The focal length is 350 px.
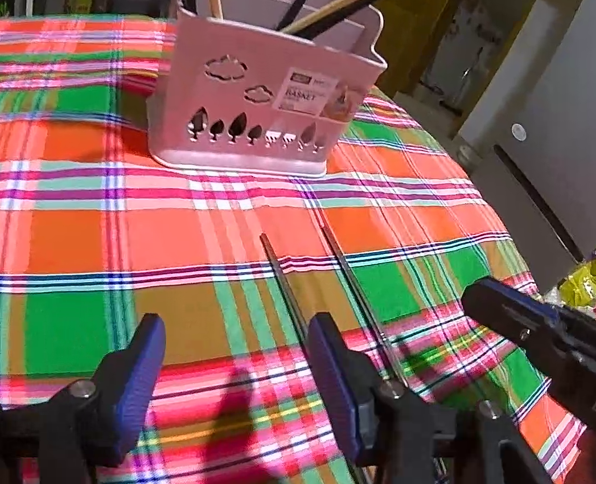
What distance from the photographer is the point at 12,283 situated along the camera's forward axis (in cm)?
12.9

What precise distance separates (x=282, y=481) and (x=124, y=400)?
0.101m

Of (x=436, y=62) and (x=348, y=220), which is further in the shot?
(x=436, y=62)

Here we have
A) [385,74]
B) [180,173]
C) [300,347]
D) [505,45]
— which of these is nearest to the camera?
[300,347]

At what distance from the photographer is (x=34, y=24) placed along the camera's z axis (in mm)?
303

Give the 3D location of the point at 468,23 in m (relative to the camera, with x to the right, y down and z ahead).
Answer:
(1.937, -2.244, 2.878)

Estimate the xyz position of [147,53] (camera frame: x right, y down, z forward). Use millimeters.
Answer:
(-154, -203, 311)

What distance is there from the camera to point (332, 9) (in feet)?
0.560

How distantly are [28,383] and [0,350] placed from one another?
0.021 meters

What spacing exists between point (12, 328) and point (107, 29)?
0.411 m

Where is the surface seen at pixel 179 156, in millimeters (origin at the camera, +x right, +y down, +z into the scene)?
(-80, -59, 226)

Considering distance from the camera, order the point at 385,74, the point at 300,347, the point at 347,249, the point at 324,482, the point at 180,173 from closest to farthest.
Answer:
the point at 324,482
the point at 300,347
the point at 180,173
the point at 347,249
the point at 385,74

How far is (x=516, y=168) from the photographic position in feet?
3.163

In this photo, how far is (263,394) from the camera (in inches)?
6.17

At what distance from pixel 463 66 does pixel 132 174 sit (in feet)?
13.823

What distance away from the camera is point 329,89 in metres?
0.221

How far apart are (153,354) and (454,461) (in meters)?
0.093

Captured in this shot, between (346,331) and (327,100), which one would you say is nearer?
(346,331)

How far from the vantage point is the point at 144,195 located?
0.648 ft

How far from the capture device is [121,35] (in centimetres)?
34.7

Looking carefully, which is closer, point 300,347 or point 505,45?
point 300,347

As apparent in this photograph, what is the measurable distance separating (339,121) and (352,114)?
0.038ft

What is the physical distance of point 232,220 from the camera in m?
0.217
